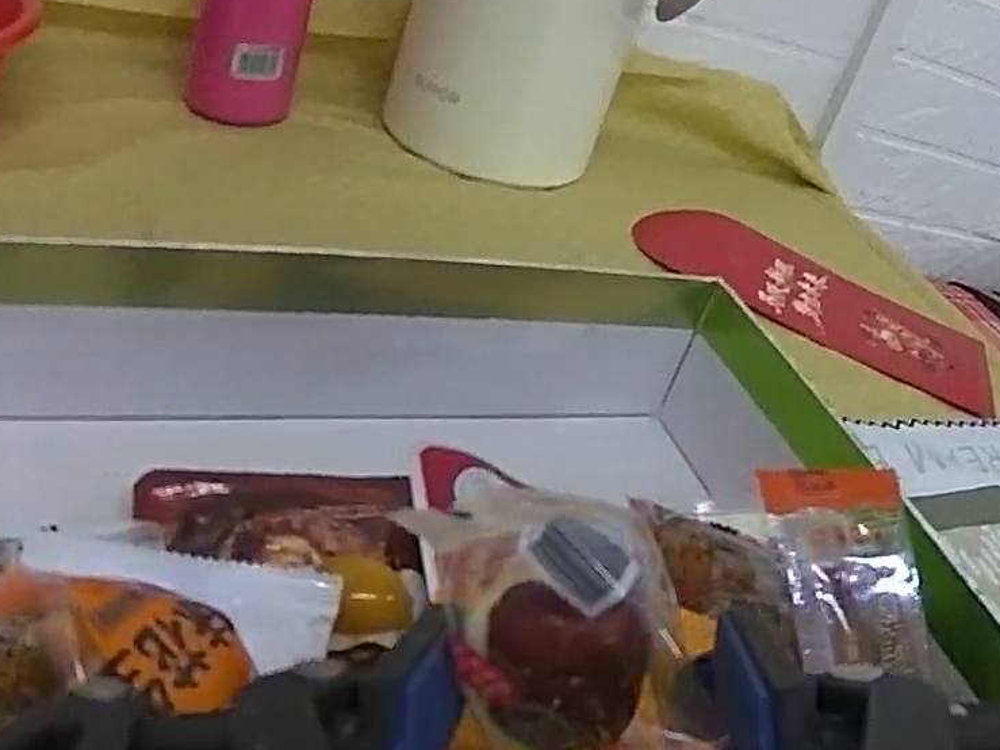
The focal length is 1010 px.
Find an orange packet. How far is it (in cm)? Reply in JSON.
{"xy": [142, 634], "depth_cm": 15.3}
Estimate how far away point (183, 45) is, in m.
0.540
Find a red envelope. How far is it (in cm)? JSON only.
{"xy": [819, 309], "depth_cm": 56.8}
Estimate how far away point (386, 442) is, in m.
0.347
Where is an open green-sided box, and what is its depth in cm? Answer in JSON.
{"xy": [778, 375], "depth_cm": 35.6}
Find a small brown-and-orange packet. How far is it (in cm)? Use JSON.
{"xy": [845, 551], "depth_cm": 26.0}
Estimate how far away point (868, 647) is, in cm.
25.2
